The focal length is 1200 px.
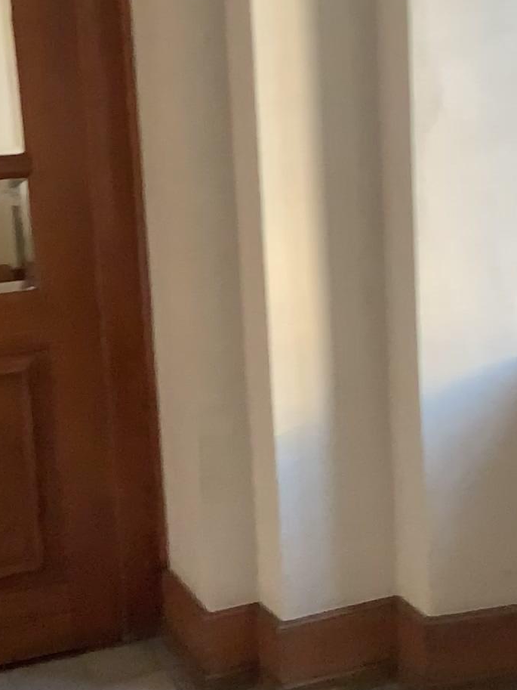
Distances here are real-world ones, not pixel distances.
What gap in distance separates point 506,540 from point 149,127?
142 cm

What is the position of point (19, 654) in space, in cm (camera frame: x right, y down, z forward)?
(-69, 88, 347)

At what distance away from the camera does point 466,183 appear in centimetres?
295

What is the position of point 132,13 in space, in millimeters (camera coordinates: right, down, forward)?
(-324, -851, 3032)

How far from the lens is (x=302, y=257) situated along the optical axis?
3019 millimetres

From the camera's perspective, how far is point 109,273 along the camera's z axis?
336 centimetres

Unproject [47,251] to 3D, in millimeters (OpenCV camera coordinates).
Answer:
(-587, -260, 3310)

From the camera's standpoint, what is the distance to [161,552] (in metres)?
3.50

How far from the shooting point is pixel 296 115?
9.68 ft

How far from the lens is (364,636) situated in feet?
10.5

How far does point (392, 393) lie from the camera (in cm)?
306

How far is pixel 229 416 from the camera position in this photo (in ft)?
10.4

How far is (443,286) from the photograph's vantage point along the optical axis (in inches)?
117
